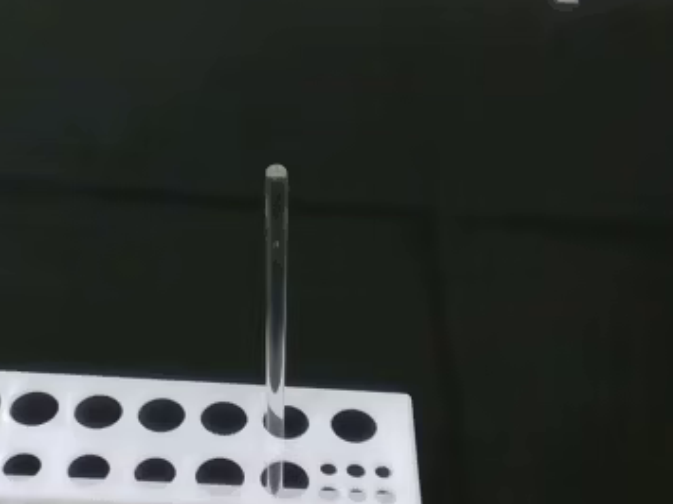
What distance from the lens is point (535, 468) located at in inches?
25.01

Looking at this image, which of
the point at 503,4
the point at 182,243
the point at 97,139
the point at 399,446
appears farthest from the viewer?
the point at 503,4

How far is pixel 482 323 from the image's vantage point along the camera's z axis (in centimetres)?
71.4

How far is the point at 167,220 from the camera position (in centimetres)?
75.2

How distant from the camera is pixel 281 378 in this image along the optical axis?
49.9 cm

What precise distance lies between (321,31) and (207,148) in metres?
0.183

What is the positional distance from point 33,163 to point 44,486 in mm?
343

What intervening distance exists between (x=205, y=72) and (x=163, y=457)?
43.9 centimetres

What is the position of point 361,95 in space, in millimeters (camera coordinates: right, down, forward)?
(19, -119, 881)

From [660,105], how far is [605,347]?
27.9 cm

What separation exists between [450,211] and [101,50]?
0.303 metres

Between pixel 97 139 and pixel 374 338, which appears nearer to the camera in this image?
pixel 374 338

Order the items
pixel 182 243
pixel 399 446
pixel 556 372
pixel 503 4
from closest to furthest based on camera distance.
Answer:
pixel 399 446 < pixel 556 372 < pixel 182 243 < pixel 503 4

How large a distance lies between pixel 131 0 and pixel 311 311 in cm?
37.2

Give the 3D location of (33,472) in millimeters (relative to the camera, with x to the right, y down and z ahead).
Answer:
(-134, 98, 507)

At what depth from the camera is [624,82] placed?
930 millimetres

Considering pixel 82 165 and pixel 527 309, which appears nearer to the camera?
pixel 527 309

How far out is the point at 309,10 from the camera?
0.963 m

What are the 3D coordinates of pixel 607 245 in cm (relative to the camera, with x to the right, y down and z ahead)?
(18.1, -0.4, 78.1)

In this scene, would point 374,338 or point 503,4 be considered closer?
point 374,338

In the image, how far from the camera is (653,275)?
76.4 centimetres

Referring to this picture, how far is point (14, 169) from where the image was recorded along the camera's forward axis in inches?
30.48

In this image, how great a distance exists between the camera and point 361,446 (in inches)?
20.57
